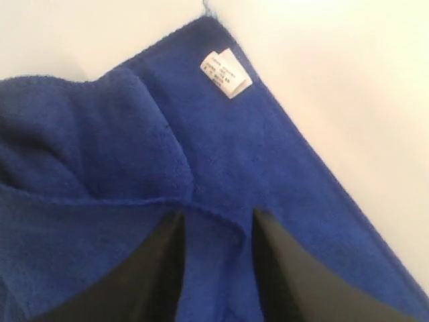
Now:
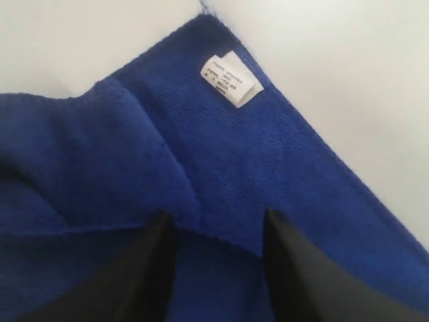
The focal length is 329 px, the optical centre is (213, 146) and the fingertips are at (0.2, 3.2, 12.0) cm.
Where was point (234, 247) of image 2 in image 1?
[224, 220]
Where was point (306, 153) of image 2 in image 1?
[283, 139]
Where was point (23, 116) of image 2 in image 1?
[49, 96]
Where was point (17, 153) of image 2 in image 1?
[44, 126]
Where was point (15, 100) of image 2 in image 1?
[42, 82]
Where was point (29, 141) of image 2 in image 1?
[54, 117]
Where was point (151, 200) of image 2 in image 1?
[155, 170]
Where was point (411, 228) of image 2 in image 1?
[359, 202]
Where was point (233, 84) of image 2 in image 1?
[227, 77]
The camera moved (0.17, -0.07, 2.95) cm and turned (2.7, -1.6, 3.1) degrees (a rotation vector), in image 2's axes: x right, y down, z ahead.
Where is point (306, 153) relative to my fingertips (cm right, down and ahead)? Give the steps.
In image 1: (283, 139)
Lens distortion: small
With the camera's turn undone = (283, 139) rotated by (-2.7, 1.6, -3.1) degrees = (293, 150)
Disparity in x = 293 - 306 = -13 px
Pixels from centre = 293 - 213 = 80 px
Depth = (focal length * move right - pixels from centre * move ahead) / disparity = (329 * 0.17 - 80 * 2.95) / (-13) = (55.93 - 236) / (-13) = -180.07 / (-13) = 13.9 cm
Right of the camera = (x - centre x) * depth / focal length = (306 - 213) * 13.9 / 329 = 3.9 cm
Down from the camera = (y - centre y) * depth / focal length = (153 - 146) * 13.9 / 329 = 0.3 cm
From the fingertips = (right, down, depth) - fingertips = (3.9, 0.3, 13.9) - (0.2, 3.2, 12.0) = (3.7, -2.9, 1.9) cm
If I closed now, would that point be between the fingertips? no
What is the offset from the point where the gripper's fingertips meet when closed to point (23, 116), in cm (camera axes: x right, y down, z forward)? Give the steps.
In image 1: (49, 96)
Lens distortion: small
With the camera's turn undone = (49, 96) rotated by (-2.7, 1.6, -3.1) degrees = (59, 121)
Disparity in x = 59 - 23 = 36 px
Pixels from centre = 59 - 213 = -154 px
Depth = (focal length * move right - pixels from centre * move ahead) / disparity = (329 * 0.17 - (-154) * 2.95) / 36 = (55.93 - (-454.3)) / 36 = 510.23 / 36 = 14.2 cm
Right of the camera = (x - centre x) * depth / focal length = (23 - 213) * 14.2 / 329 = -8.2 cm
Down from the camera = (y - centre y) * depth / focal length = (116 - 146) * 14.2 / 329 = -1.3 cm
From the fingertips = (right, down, depth) - fingertips = (-8.2, -1.3, 14.2) - (0.2, 3.2, 12.0) = (-8.4, -4.5, 2.2) cm
If I closed now, would that point be between the fingertips? no
